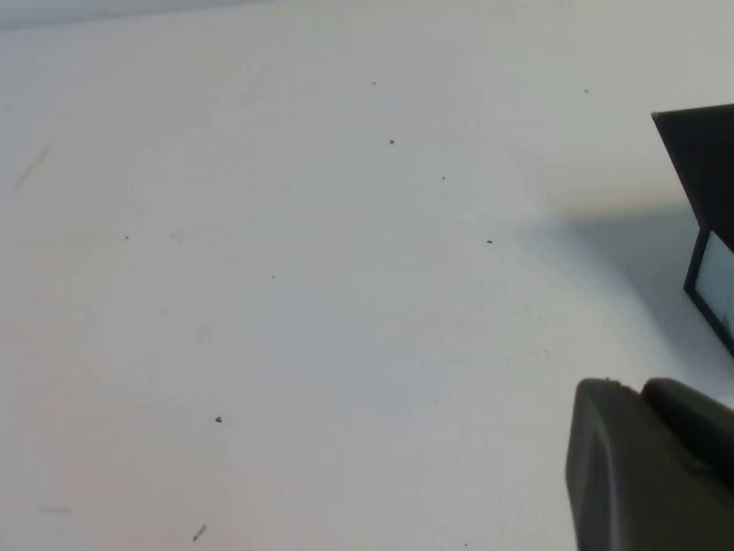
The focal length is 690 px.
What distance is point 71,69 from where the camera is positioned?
1.895ft

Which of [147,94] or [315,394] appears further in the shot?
[147,94]

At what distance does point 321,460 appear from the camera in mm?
272

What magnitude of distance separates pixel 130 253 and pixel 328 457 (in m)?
0.18

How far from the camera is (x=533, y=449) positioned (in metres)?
0.26

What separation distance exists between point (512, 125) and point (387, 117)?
8.3 cm

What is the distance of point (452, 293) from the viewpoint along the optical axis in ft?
1.09

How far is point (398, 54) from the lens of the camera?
53.1cm

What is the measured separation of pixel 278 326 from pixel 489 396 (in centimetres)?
10.7

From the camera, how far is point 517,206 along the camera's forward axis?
0.38 meters

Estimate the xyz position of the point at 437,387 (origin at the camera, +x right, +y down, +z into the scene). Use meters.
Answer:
(0.032, 0.043, 0.292)

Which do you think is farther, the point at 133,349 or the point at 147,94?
the point at 147,94

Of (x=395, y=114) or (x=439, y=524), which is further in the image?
(x=395, y=114)

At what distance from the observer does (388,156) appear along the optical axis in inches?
16.92

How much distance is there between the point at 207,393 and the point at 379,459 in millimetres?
86

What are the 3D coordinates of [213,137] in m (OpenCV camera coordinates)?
(-0.101, -0.100, 0.472)

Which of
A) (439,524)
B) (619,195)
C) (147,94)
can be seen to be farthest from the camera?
(147,94)

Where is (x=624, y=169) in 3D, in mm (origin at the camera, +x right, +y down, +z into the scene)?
(146, -64, 389)

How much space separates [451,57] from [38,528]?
0.41 metres

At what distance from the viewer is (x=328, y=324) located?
0.33 m

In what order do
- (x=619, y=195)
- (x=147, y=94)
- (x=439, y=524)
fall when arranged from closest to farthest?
(x=439, y=524) → (x=619, y=195) → (x=147, y=94)

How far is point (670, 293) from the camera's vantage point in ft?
1.03

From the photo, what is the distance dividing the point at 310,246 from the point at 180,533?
16.7cm
